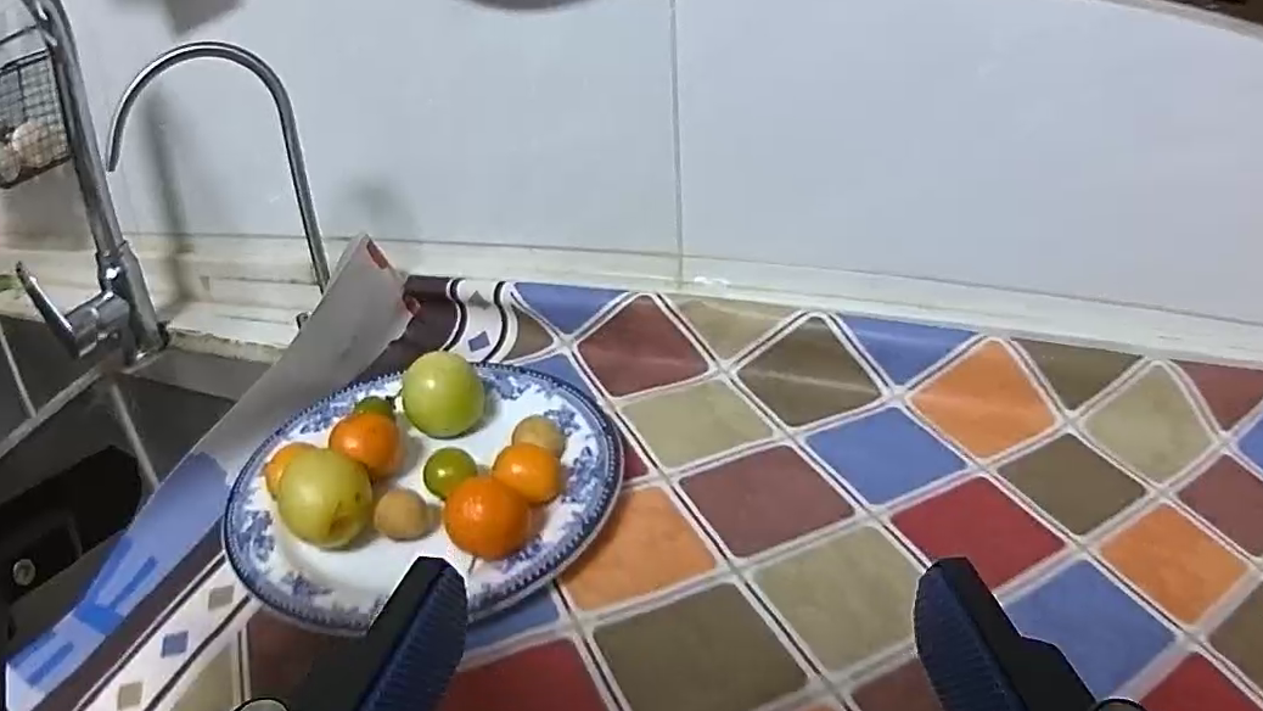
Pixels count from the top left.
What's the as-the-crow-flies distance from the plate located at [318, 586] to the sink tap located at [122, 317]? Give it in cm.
41.6 cm
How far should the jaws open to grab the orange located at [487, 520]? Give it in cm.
3.9 cm
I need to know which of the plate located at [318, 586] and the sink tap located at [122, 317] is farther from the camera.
the sink tap
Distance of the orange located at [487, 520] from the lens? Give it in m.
0.324 m
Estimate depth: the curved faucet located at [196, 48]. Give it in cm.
34.2 cm
